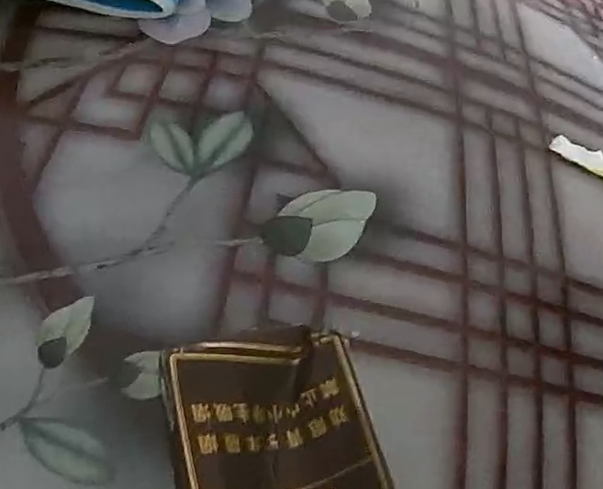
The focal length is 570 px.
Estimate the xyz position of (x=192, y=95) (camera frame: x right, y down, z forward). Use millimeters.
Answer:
(-40, -56, 203)

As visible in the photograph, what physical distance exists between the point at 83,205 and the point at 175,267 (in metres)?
0.037

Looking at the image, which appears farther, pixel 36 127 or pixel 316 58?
pixel 316 58

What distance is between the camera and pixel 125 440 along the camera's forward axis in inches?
5.33

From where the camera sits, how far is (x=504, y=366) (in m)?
0.172

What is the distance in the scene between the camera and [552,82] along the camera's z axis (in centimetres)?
26.7

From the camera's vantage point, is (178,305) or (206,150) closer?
(178,305)

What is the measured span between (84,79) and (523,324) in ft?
0.596

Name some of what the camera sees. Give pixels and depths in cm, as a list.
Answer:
- bench (499, 266): 19.2 cm
- torn brown packet (284, 486): 12.0 cm

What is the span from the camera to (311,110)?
211 mm

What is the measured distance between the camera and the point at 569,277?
0.199 meters

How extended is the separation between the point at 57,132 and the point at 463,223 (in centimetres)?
14.6

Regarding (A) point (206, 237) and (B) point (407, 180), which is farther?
(B) point (407, 180)

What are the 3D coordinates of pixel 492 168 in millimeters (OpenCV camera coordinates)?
(76, -33, 218)

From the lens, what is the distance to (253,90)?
0.690 ft

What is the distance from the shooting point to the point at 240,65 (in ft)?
0.710

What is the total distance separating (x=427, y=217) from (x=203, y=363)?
0.333ft

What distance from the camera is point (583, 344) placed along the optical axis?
0.605 feet
